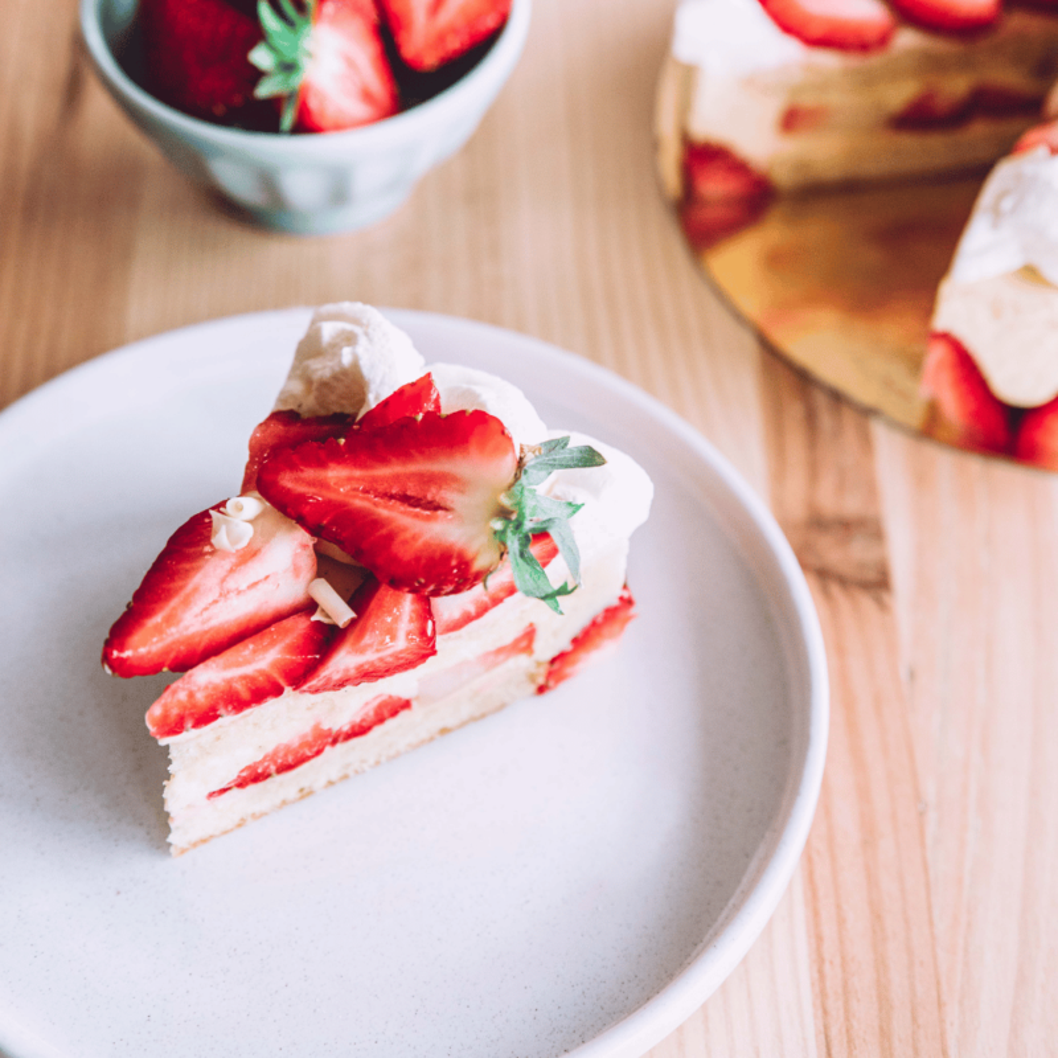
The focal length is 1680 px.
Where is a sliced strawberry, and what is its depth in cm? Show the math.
Location: (404, 497)
Edge pixels: (258, 487), (501, 503)
Span in the image = √((501 - 258)² + (503 - 487)²) = 244 px
Actual span ≈ 4.3 cm
Distance from the camera = focal length · actual span / span in the image = 1680 · 4.3 / 244 = 29.6 cm
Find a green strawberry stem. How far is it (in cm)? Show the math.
Location: (544, 520)
Edge pixels: (533, 598), (557, 438)
Span in the image = √((557 - 533)² + (598 - 438)²) = 162 px
Actual span ≈ 2.8 cm
Distance from the camera = focal length · actual span / span in the image = 1680 · 2.8 / 162 = 29.0 cm
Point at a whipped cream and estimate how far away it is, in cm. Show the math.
Location: (392, 361)
Edge pixels: (304, 337), (650, 508)
Span in the image = √((650 - 304)² + (508 - 337)²) = 386 px
Actual span ≈ 7.3 cm
Distance from the camera = focal length · actual span / span in the image = 1680 · 7.3 / 386 = 31.8 cm
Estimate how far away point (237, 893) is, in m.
0.30
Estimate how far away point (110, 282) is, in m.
0.41
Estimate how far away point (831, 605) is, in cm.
35.9
